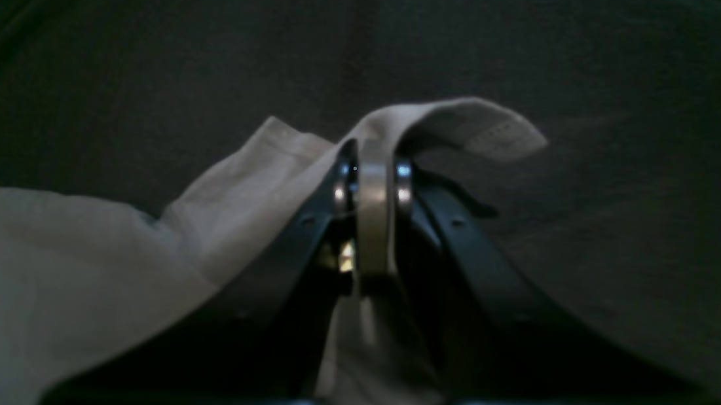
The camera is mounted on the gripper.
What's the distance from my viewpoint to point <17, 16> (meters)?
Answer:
0.277
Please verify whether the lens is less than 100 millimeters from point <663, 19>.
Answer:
no
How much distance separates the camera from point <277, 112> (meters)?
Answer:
0.224
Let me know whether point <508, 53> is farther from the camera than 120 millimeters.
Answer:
yes
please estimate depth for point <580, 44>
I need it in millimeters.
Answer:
196
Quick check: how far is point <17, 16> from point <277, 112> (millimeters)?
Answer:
229
